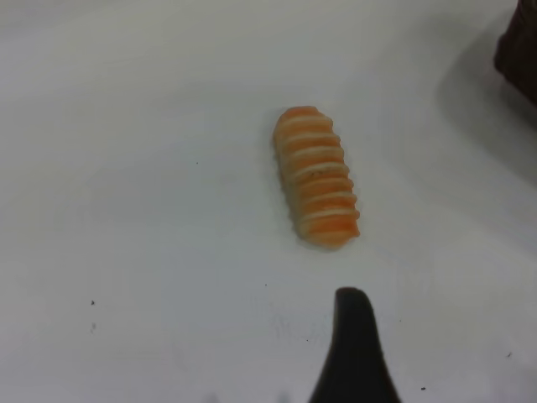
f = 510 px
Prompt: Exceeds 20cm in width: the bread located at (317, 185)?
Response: No

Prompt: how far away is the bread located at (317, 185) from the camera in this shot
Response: Approx. 465mm

